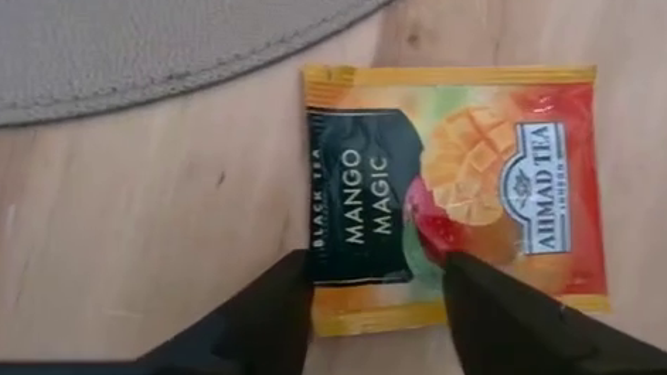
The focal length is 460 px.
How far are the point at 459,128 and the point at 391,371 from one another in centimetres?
5.6

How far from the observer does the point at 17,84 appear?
0.09m

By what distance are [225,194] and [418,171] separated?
0.04 meters

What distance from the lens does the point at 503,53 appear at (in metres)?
0.11

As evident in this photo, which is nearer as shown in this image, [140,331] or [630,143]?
[140,331]

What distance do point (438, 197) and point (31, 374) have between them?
0.08 meters

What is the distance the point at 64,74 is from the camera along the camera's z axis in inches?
3.42

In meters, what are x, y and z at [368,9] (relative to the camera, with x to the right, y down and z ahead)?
(0.008, -0.039, 0.101)

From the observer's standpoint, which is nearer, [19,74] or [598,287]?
[19,74]

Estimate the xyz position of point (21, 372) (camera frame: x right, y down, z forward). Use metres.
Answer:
(-0.024, 0.014, 0.035)

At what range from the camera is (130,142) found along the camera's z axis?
0.294ft

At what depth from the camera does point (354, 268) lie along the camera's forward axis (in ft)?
0.32

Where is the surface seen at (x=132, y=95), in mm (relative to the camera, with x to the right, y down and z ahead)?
(-39, -18, 90)

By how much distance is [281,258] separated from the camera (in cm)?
9.7

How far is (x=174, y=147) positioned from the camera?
0.09 meters

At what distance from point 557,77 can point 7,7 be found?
116mm

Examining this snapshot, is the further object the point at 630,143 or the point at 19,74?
the point at 630,143

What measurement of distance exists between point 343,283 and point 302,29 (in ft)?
0.18

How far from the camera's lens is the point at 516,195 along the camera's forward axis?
0.10 meters

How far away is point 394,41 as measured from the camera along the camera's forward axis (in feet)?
0.34
